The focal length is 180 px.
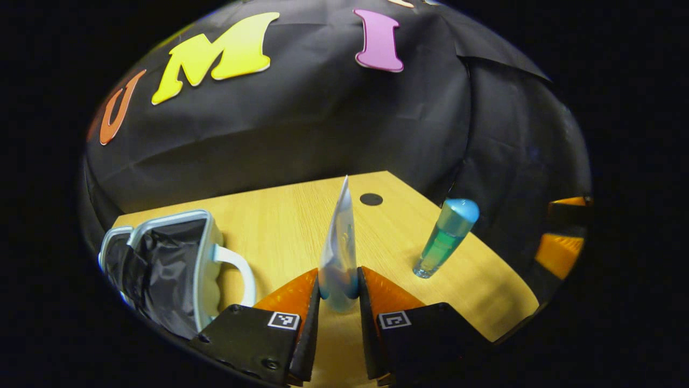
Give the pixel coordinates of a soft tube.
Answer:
[338, 243]

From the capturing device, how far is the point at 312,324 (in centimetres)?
6.1

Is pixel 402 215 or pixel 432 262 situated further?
pixel 402 215

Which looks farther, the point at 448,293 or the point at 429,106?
the point at 429,106

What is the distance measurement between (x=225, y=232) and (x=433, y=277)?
14.24 inches

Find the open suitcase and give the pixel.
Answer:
(166, 267)

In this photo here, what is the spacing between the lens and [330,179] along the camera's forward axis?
45.1 centimetres

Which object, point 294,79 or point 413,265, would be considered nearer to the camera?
point 413,265

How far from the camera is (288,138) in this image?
36.0cm

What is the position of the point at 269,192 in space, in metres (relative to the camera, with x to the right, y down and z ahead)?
(-0.184, -0.012, 0.398)

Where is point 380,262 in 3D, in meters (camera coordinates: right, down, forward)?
(0.053, 0.105, 0.221)

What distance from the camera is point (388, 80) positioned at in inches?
13.39

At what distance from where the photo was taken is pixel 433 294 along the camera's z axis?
169mm

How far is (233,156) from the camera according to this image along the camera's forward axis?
0.334m

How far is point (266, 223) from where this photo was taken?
0.290 meters

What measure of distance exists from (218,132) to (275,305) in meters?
0.396

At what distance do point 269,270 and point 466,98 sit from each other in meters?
0.711

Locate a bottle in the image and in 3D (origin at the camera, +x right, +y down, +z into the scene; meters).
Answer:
[447, 237], at (0.101, 0.045, 0.141)

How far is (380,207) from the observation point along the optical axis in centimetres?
33.6

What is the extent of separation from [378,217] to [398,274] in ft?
0.423
